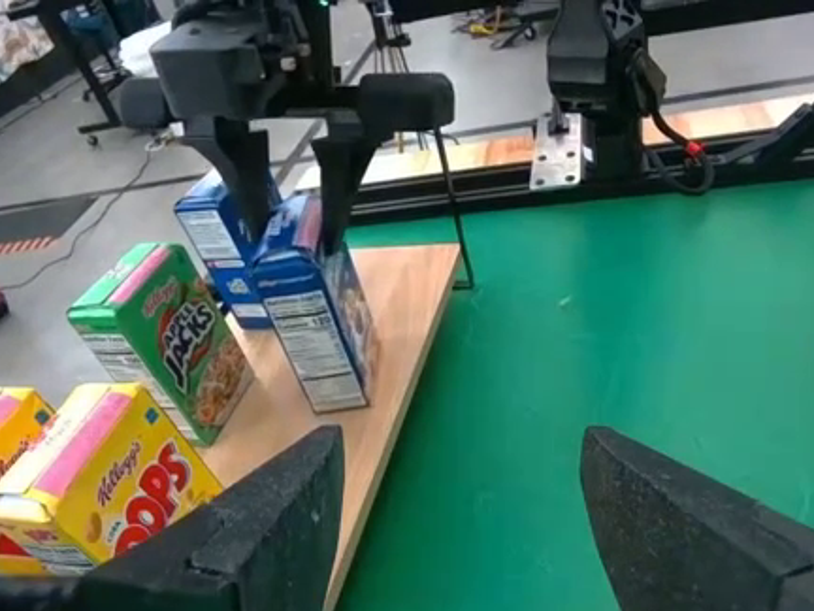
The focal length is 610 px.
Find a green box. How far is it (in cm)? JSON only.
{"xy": [146, 317], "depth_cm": 36.6}
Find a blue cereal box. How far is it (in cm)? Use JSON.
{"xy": [309, 285], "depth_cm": 34.3}
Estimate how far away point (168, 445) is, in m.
0.299
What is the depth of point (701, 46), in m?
2.895
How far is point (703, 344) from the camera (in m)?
0.438
